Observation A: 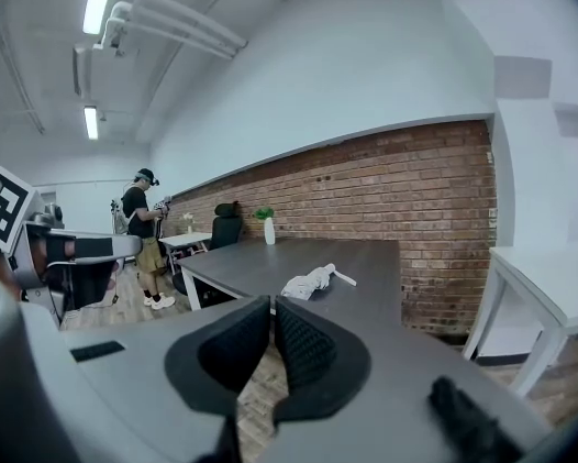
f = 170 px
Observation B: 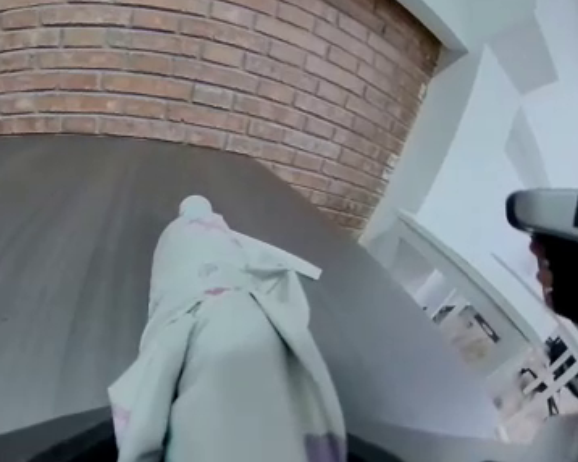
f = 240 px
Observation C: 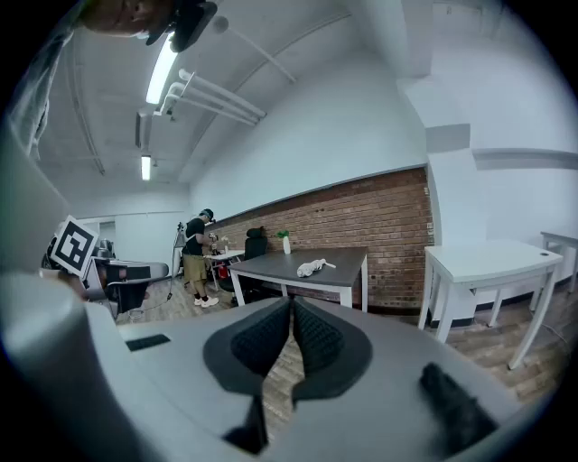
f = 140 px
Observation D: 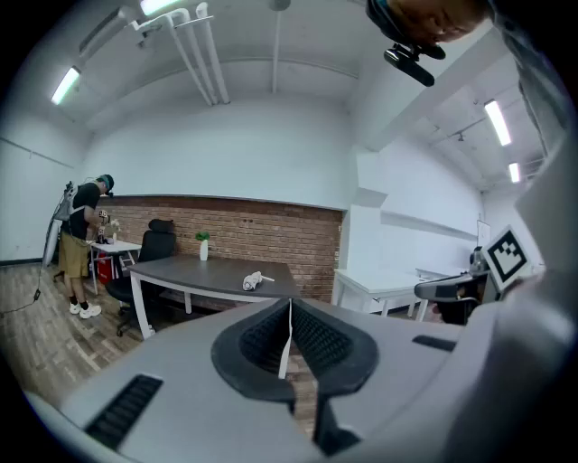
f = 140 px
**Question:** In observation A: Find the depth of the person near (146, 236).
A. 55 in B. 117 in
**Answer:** A. 55 in

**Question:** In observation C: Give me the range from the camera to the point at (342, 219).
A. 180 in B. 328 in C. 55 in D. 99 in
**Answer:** C. 55 in

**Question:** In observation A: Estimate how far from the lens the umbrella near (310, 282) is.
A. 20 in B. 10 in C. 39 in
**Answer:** A. 20 in

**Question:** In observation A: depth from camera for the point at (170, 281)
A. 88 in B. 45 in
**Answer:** A. 88 in

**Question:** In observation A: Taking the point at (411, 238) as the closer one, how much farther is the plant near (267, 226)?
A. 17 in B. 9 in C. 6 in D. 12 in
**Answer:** D. 12 in

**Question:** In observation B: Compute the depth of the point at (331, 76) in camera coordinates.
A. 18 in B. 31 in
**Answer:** B. 31 in

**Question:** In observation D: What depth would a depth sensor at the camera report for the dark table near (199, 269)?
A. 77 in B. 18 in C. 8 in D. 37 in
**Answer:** D. 37 in

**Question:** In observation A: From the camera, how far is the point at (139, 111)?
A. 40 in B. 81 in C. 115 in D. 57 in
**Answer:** B. 81 in

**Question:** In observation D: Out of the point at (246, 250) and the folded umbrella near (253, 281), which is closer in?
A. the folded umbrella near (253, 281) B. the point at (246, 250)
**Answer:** A. the folded umbrella near (253, 281)

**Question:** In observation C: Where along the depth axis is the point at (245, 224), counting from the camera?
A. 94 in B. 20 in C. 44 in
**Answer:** A. 94 in

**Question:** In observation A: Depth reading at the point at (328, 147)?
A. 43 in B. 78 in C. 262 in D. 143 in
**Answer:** A. 43 in

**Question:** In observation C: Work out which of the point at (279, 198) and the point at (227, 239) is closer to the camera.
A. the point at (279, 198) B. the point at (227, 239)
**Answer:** A. the point at (279, 198)

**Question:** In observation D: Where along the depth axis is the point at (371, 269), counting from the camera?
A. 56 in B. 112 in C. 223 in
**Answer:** A. 56 in

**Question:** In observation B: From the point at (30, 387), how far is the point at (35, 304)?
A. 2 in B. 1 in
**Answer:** A. 2 in

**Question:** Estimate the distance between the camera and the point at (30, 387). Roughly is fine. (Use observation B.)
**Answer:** 2 in

